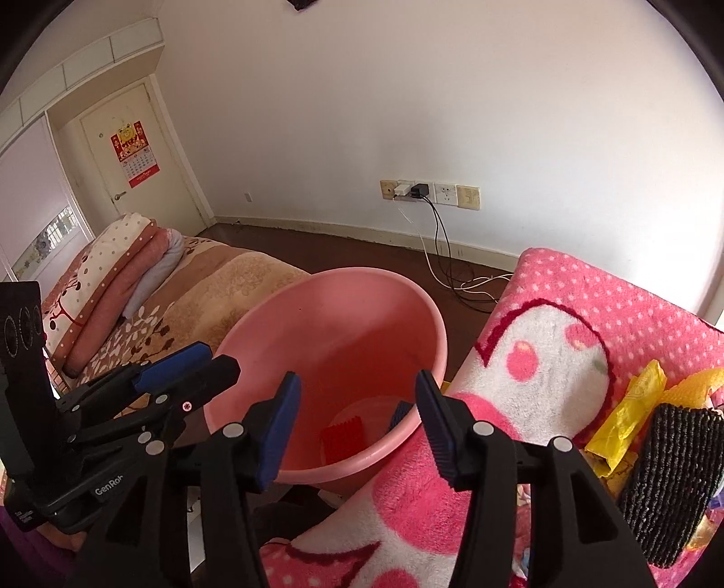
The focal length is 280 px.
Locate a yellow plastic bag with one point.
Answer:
(629, 416)

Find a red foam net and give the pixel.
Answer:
(343, 438)

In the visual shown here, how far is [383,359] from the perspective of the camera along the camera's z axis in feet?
1.130

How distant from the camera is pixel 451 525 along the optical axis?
121 mm

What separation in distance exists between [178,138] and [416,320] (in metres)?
3.165

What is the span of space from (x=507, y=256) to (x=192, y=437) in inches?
40.93

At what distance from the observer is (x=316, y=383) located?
36.0 centimetres

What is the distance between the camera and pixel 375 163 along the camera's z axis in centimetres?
102.9

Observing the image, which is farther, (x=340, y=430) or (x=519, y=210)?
(x=519, y=210)

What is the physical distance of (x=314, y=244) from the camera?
1538 mm

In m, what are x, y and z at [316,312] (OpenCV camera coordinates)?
(-0.050, 0.007, 0.324)

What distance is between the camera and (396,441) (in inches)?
5.84

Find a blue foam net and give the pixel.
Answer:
(401, 414)

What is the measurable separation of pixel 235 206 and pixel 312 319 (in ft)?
7.598

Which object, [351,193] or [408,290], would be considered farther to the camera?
[351,193]

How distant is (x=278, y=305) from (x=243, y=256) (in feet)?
0.551

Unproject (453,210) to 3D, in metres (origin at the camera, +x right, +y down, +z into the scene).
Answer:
(0.345, -0.359, 0.950)

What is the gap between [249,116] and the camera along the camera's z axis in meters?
1.260

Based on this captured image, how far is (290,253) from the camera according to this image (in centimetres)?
154.6

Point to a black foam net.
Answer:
(670,484)

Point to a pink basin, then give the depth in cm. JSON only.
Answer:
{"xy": [317, 308], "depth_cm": 32.2}

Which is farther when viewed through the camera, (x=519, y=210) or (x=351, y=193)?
(x=351, y=193)

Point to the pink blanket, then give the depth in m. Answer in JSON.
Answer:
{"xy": [566, 294], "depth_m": 0.207}
